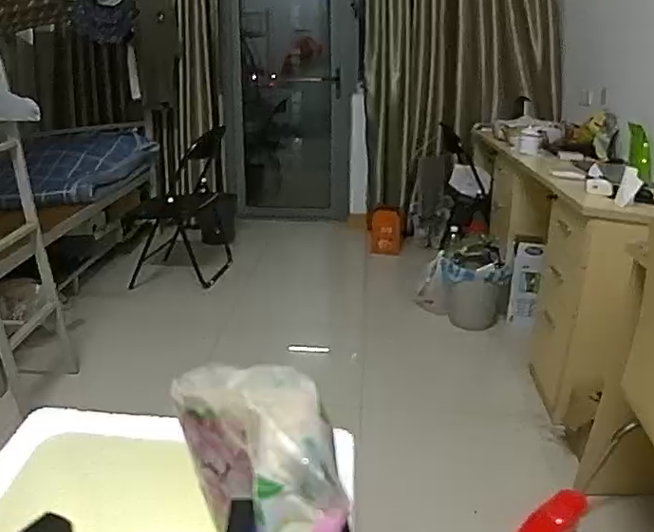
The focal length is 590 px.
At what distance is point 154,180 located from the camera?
3573mm

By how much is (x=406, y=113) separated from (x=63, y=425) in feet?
11.10

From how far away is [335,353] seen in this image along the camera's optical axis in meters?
2.21

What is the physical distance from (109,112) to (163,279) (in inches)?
54.51

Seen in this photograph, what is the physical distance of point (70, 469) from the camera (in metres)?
0.26

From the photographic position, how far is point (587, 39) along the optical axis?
2796 mm

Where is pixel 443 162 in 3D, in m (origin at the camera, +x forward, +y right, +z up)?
(3.106, 0.633, 0.571)

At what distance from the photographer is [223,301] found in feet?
8.65

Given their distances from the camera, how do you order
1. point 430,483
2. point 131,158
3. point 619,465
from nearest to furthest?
point 619,465, point 430,483, point 131,158

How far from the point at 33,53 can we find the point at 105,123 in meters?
0.76

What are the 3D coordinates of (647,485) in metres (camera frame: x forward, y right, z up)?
(1.366, 0.913, -0.569)

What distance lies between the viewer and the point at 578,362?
164.5 centimetres

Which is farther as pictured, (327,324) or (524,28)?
(524,28)

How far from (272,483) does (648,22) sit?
2646mm

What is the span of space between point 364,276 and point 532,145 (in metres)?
1.07

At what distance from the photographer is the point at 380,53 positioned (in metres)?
3.35

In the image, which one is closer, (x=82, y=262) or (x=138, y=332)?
(x=138, y=332)

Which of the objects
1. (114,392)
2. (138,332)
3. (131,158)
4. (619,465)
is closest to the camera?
(619,465)

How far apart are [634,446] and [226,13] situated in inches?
129.73

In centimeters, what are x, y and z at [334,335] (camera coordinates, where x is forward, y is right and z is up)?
(234.0, 3.1, -28.0)

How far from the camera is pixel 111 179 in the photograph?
2954mm

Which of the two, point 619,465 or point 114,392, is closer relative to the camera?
point 619,465

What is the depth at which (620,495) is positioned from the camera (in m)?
1.39
